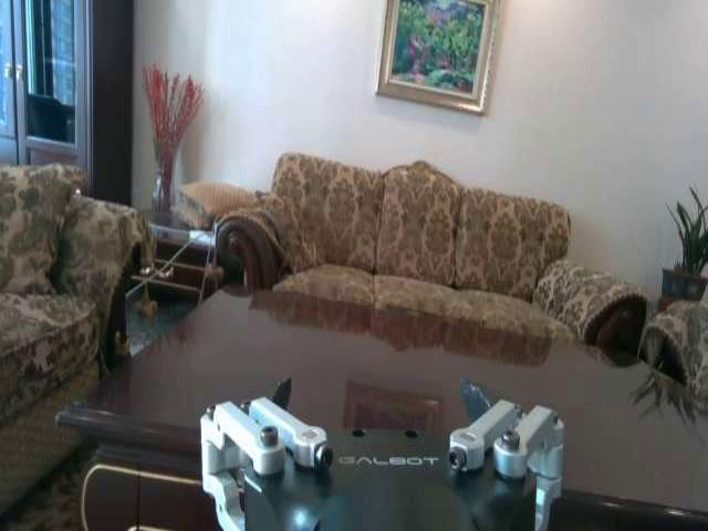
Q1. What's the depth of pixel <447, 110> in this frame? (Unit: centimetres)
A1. 269.1

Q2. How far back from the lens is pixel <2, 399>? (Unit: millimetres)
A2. 918

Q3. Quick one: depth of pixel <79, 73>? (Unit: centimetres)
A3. 229.5

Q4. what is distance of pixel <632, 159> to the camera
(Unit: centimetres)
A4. 268.0

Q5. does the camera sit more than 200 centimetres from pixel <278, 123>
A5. Yep

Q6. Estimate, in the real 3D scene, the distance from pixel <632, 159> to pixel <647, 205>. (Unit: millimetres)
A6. 291

